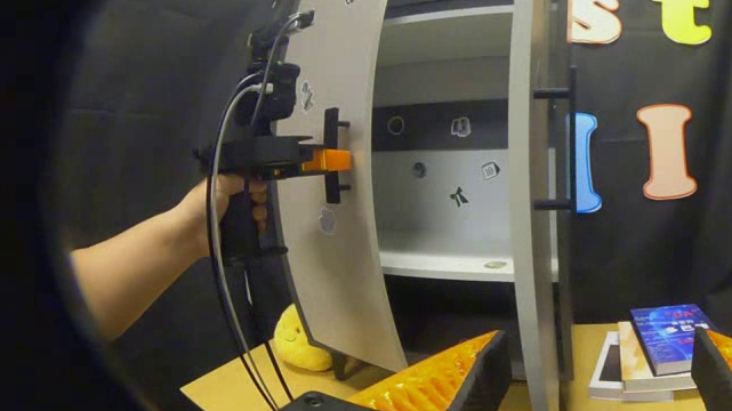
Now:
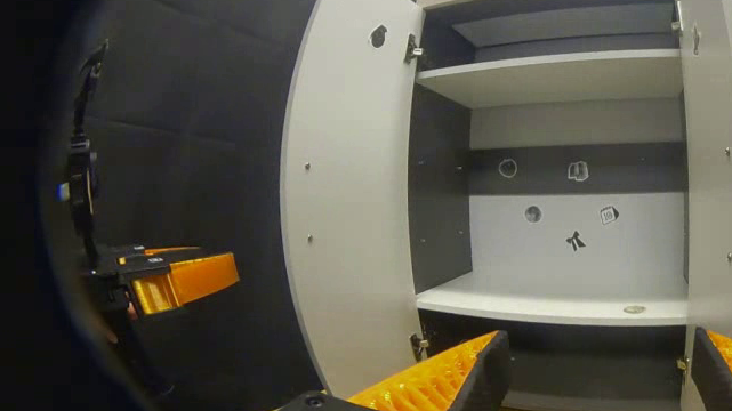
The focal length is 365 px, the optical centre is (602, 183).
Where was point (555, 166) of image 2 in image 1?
[439, 122]
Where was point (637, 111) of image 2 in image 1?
hidden
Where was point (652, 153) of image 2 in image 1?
hidden
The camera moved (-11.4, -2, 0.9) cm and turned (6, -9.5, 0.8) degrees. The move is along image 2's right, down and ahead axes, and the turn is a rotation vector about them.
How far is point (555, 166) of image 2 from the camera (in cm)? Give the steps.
Match in image 1: (439, 122)
Lens distortion: too large to triangulate
Depth by eye ~ 70.0 cm
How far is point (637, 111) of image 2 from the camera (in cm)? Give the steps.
Match in image 1: hidden, so can't triangulate
Depth by eye ~ 68.3 cm
